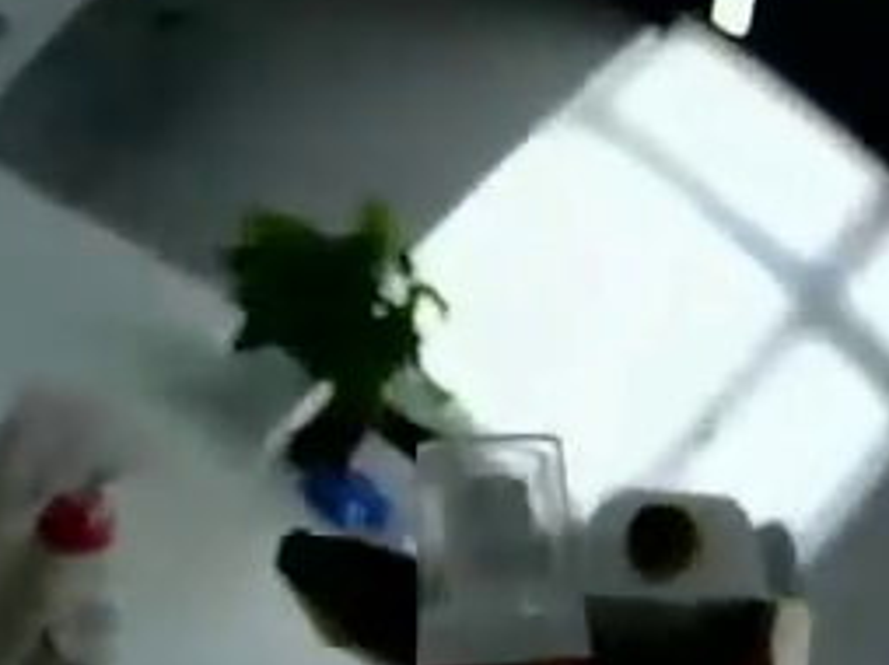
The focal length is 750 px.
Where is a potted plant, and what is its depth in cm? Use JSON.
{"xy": [334, 299], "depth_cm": 104.6}
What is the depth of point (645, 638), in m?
0.242
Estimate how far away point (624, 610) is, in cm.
24.4
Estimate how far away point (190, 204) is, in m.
2.539
